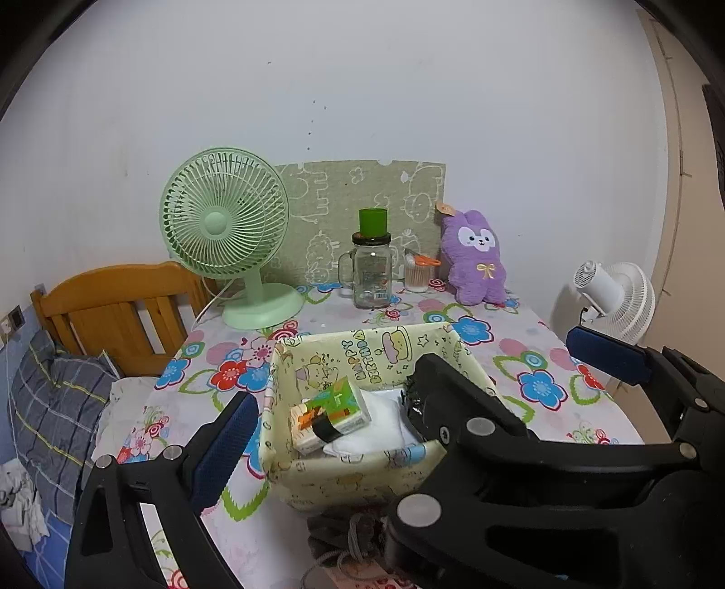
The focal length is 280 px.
From the camera's point of view, is the point at column 270, row 227 more than 200 mm away?
A: Yes
B: No
A
How far back from the lens is the point at column 361, row 474?
A: 115 mm
B: 170 mm
C: 371 mm
D: 251 mm
B
distance from camera to the point at column 397, row 238?
A: 619 mm
B: 1016 mm
A
How far does the point at column 377, row 449 lie from the point of view of this shot?
A: 228 mm
B: 494 mm
A
Please report the distance between the lens and the point at column 230, row 447.
A: 86 mm
B: 406 mm
C: 187 mm
A
